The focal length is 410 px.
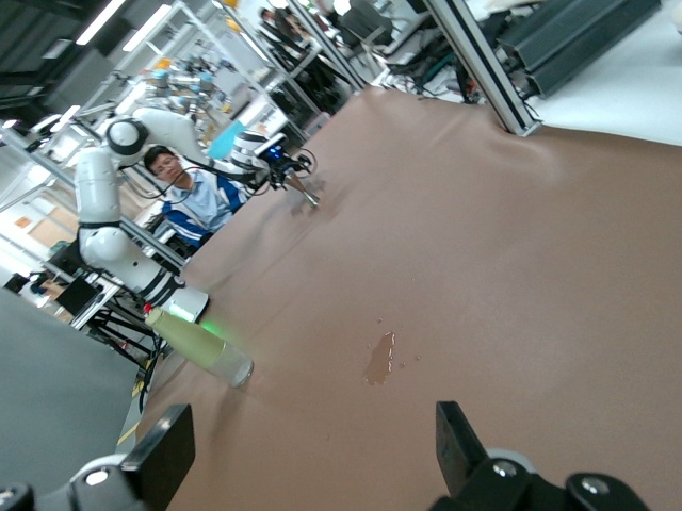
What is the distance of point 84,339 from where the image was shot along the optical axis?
2.00 metres

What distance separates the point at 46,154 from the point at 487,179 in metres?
1.70

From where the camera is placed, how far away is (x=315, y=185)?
1.39 meters

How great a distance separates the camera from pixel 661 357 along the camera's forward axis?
0.39 meters

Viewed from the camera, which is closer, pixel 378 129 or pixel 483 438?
pixel 483 438

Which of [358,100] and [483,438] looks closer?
[483,438]

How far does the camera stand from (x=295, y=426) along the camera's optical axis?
681 millimetres

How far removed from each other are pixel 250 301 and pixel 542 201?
0.79 m

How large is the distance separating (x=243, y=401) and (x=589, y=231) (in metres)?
0.69

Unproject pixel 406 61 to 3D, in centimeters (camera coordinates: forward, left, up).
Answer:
(145.6, -22.4, 69.7)

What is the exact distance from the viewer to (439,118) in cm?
106.8

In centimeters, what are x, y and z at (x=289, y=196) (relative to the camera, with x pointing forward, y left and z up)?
(151.6, 19.9, 22.4)

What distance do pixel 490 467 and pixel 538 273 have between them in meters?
0.49

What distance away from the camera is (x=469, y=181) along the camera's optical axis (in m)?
0.79

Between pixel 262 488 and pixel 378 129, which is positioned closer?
pixel 262 488

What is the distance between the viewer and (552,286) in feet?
1.71

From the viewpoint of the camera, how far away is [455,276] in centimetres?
65.2

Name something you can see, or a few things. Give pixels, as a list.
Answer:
- blue jacket [178, 219]
